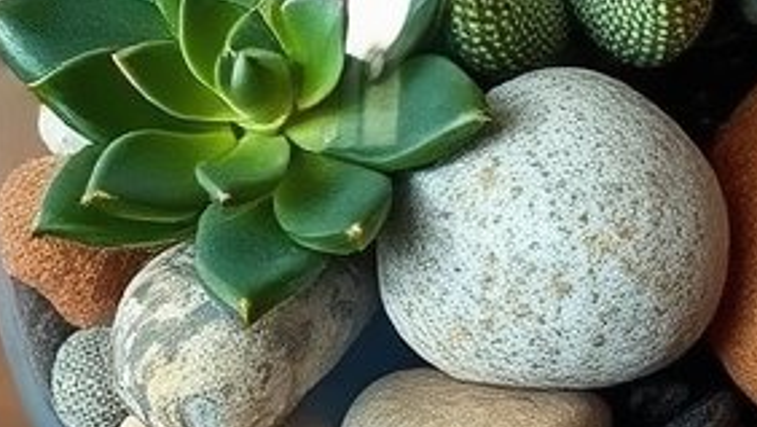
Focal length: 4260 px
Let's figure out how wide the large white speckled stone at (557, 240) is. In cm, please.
4.9 centimetres
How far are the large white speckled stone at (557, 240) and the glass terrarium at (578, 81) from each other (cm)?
2.6 centimetres
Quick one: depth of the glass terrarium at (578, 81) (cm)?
59.5 centimetres
